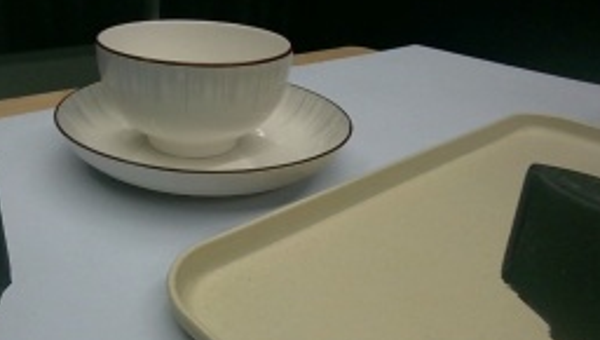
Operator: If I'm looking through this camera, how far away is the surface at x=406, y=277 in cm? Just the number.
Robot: 23.4
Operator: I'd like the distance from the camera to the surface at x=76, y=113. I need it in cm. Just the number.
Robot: 31.4
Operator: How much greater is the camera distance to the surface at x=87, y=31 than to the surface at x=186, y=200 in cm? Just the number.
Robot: 152.8
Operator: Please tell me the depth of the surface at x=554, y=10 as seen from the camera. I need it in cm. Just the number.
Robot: 89.5
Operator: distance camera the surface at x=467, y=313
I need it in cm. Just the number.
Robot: 21.7
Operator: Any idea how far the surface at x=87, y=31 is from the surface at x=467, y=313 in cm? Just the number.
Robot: 188.2
